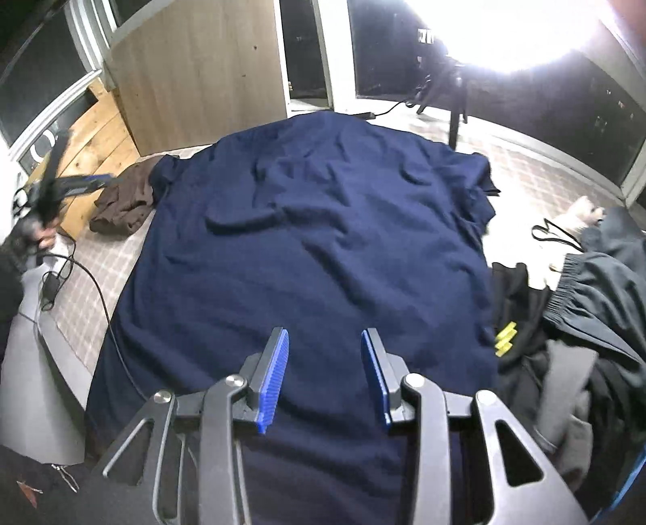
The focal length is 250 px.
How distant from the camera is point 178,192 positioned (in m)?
0.39

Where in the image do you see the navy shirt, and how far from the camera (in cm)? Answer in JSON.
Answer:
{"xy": [330, 241], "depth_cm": 30.6}

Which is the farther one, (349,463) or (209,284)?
(209,284)

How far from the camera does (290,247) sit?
0.32m

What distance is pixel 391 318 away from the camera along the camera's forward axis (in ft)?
0.87

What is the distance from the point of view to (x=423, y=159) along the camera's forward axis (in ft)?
1.20

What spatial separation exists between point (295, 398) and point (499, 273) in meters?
0.29

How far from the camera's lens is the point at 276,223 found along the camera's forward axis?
323mm

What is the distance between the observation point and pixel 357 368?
247mm

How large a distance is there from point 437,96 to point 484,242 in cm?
37.0

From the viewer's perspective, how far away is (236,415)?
0.209ft

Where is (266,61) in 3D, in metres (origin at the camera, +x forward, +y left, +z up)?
(0.336, 0.111, 0.385)

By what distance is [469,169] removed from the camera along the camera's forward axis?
334 millimetres

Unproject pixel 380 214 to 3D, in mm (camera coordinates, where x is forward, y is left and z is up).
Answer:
(308, -70, 69)

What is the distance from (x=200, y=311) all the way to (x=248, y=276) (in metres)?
0.08

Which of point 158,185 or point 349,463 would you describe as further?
point 158,185

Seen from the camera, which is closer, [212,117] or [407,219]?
[407,219]

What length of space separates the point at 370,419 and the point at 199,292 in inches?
10.61
